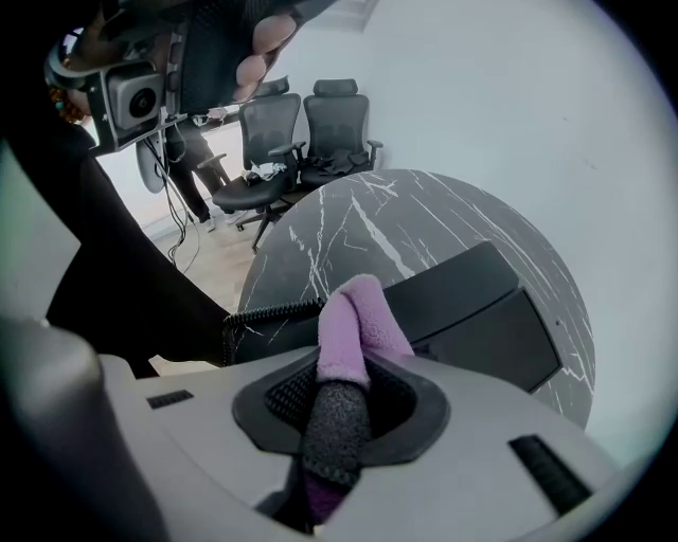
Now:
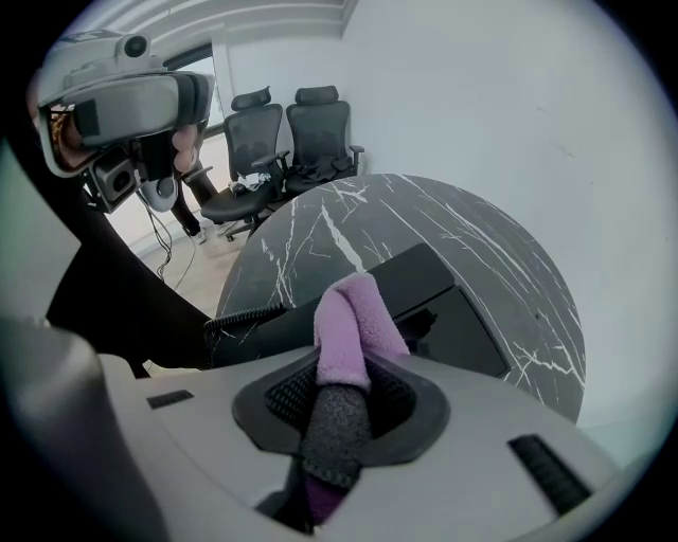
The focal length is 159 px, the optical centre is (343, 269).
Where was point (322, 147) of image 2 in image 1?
[339, 140]
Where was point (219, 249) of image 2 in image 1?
[229, 238]
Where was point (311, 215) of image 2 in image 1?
[342, 205]
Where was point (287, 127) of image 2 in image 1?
[304, 118]
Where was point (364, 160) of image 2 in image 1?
[381, 156]
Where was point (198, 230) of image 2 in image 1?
[208, 217]
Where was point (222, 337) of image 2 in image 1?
[247, 334]
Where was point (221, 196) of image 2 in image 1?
[234, 184]
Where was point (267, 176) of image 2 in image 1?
[282, 166]
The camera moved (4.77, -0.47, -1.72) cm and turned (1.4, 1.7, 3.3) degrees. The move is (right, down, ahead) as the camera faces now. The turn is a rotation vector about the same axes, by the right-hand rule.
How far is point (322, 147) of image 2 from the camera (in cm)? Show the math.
Same point in image 1: (339, 140)
Lens distortion: too large to triangulate
Depth by eye ≈ 112.5 cm
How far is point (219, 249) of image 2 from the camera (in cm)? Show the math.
Same point in image 1: (229, 238)
Lens distortion: too large to triangulate
Depth by eye ≈ 123.5 cm
